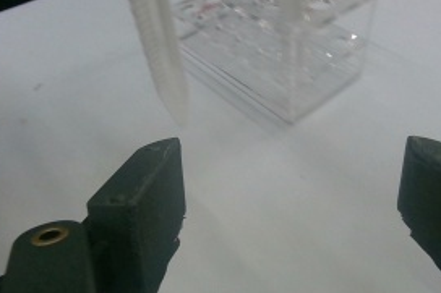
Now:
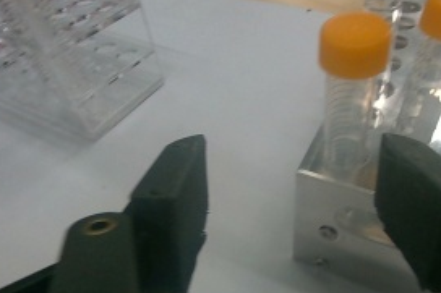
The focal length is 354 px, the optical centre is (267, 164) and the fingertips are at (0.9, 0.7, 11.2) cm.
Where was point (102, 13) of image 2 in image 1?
out of view
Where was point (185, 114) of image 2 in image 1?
[377, 111]
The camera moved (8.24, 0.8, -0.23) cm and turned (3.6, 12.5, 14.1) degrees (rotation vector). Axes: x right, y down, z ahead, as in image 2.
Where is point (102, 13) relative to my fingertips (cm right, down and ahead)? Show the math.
Match in image 1: out of view, so can't triangulate
Depth ~ 23.9 cm
Right of the camera = (x - centre x) * depth / focal length = (102 - 267) * 23.9 / 354 = -11.1 cm
Down from the camera = (y - centre y) * depth / focal length = (13 - 164) * 23.9 / 354 = -10.2 cm
Offset = (right, down, depth) - fingertips = (-11.1, -10.2, 23.9) - (0.9, 0.7, 11.2) = (-12.0, -10.9, 12.7) cm
Would closing now pinch that exact spot? no
